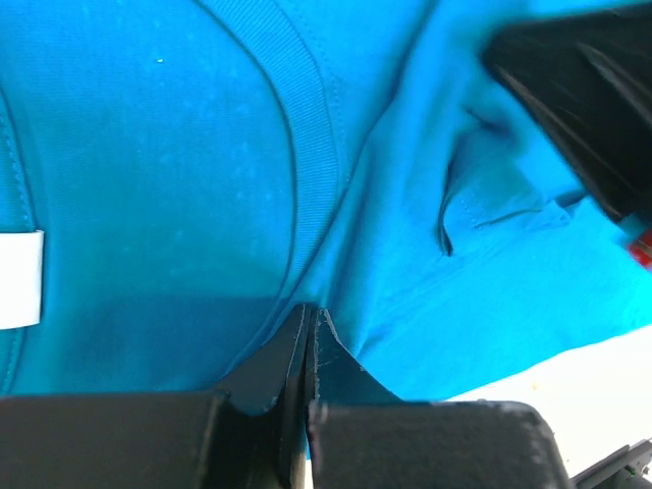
The scene depth at the spot at pixel <506, 206> is 18.4 cm.
The scene depth at the spot at pixel <56, 269> is 10.8 cm.
The scene depth at the spot at pixel <463, 159> is 16.6 cm.
The scene depth at the spot at pixel <10, 240> is 9.7 cm.
